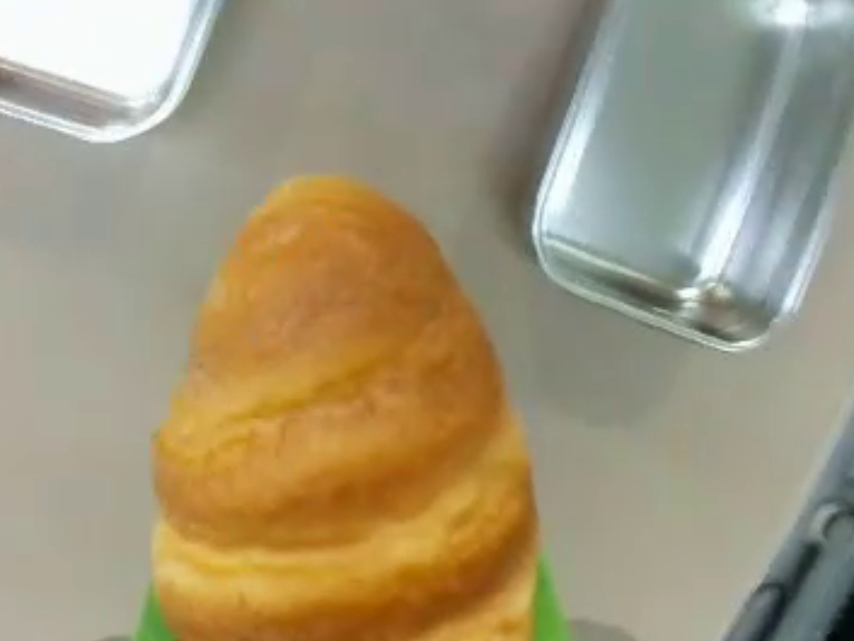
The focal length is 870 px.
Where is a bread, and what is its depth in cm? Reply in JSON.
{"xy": [344, 533], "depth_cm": 10.4}
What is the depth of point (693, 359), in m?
0.397
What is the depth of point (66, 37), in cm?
34.1
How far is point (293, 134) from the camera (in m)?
0.358
